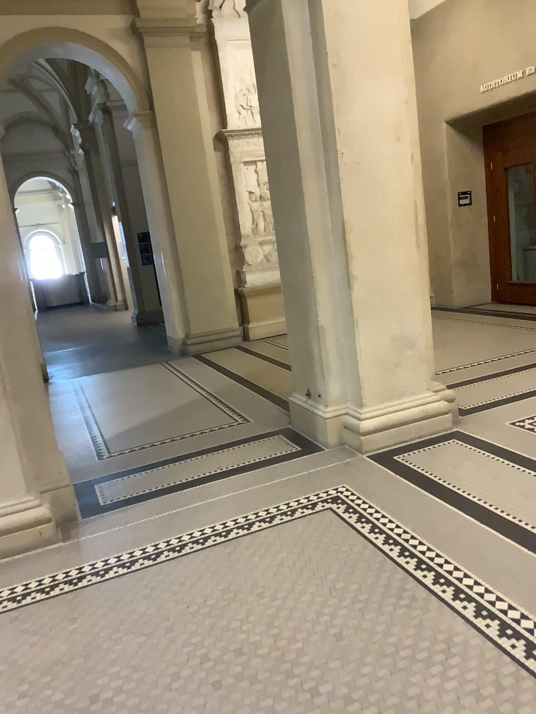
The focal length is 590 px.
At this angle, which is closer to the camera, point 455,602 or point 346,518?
point 455,602

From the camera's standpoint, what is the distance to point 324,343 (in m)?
3.95

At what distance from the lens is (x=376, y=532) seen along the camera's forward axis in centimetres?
286

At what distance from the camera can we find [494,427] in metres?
4.02

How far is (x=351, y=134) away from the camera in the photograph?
3615 millimetres

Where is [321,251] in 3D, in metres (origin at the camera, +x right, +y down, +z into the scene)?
(0.35, -0.63, 3.79)

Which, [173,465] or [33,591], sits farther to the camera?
[173,465]

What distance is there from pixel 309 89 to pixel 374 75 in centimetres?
40

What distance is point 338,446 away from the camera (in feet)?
13.1

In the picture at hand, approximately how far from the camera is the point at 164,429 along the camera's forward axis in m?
4.79

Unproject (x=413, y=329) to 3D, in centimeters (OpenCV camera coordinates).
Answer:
(98, -13, 397)

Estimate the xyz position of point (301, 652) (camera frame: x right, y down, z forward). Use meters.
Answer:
(0.12, 1.09, 2.12)

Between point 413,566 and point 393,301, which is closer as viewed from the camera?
point 413,566

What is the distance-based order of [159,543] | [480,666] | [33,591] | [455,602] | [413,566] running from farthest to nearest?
1. [159,543]
2. [33,591]
3. [413,566]
4. [455,602]
5. [480,666]

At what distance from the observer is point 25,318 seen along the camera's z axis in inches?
129

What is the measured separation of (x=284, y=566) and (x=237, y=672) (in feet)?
2.14

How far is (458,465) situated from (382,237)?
58.4 inches

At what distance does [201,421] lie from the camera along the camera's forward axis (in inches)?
193

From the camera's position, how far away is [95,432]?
4.88m

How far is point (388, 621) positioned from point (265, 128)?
306cm

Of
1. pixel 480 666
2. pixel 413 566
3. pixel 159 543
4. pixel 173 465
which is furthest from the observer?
pixel 173 465

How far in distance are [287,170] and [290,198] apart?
0.59 ft

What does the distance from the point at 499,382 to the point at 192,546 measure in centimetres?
304
